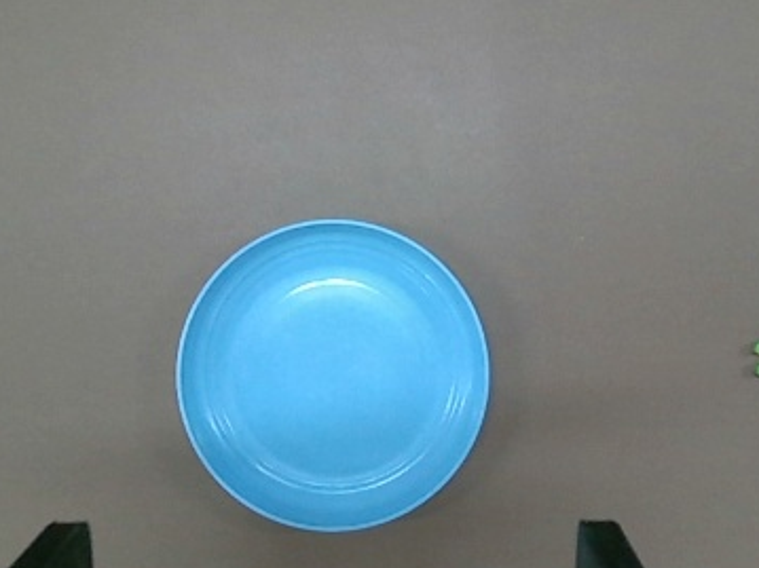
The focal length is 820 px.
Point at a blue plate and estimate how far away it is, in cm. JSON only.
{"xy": [332, 368], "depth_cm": 53.9}
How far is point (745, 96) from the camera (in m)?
0.557
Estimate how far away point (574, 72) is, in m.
0.556
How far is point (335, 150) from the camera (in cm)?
55.2
